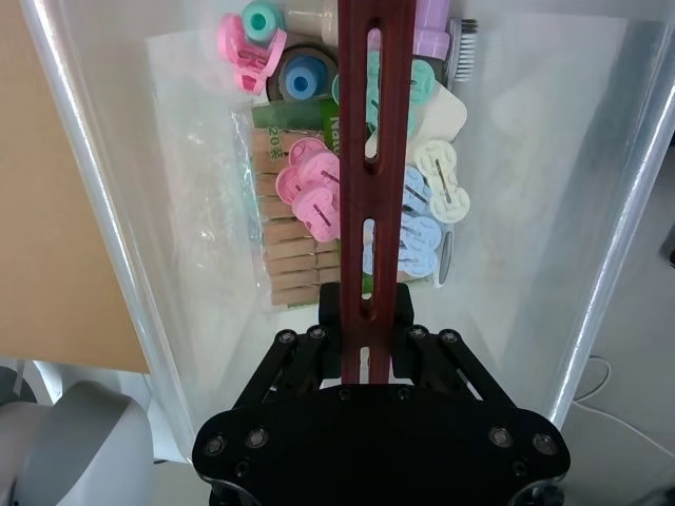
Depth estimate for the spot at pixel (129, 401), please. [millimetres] 574 mm
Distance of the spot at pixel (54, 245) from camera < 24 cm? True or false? false
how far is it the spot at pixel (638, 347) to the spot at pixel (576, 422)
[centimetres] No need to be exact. 30 cm
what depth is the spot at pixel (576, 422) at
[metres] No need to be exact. 1.19 m
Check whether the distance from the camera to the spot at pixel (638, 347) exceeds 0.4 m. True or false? true
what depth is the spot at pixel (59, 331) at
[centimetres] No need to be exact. 48 cm
